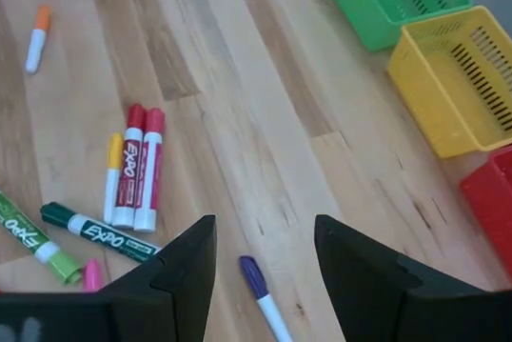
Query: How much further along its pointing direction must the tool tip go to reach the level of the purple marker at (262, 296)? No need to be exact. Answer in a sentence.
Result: The forward distance from the fingertips along the tool axis to the purple marker at (262, 296) is 11 cm.
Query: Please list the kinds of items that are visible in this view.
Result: Markers, plastic baskets, wooden surface, gripper fingers
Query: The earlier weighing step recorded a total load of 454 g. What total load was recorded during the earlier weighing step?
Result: 454 g
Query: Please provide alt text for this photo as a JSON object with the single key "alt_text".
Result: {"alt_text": "Colourful markers scattered on a wooden surface beside green, yellow and red plastic baskets, with dark gripper fingers at the bottom edge."}
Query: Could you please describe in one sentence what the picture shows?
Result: The picture shows several markers of different colours lying on a wood-grain surface near three plastic baskets, with the two dark fingers of a gripper in the foreground.
